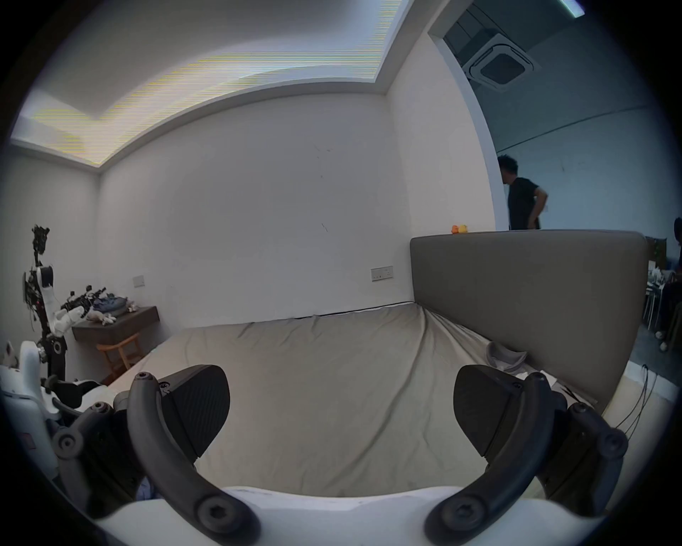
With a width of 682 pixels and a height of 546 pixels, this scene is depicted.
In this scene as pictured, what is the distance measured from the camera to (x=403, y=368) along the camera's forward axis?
2.413 ft

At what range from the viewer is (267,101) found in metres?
1.251

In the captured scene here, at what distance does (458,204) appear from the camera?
0.940 m

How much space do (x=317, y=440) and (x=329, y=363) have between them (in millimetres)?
427

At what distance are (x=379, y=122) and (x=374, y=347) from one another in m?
1.731

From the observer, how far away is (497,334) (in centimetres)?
68.9

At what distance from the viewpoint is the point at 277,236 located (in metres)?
1.413

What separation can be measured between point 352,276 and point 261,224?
2.575 ft

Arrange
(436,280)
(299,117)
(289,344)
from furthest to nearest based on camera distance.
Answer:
(299,117)
(436,280)
(289,344)

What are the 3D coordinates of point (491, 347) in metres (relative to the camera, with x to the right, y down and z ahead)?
(0.597, 0.293, 0.623)

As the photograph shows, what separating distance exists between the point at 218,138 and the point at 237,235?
2.866 feet

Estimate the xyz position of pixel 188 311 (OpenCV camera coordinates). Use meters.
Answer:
(-1.278, 0.318, 1.369)

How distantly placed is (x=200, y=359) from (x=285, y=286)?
787 millimetres

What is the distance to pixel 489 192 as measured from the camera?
70.5cm

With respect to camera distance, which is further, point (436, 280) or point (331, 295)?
point (331, 295)

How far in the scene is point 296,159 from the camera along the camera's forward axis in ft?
4.471

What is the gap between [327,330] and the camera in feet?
4.033

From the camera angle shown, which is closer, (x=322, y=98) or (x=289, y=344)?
(x=289, y=344)

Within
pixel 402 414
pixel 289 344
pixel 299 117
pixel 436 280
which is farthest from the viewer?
pixel 299 117

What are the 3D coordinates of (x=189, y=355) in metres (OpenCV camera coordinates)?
(-0.918, 0.496, 0.935)

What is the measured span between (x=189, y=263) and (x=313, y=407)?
144.0 centimetres

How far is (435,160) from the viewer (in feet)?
3.418

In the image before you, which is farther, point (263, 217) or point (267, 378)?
point (263, 217)
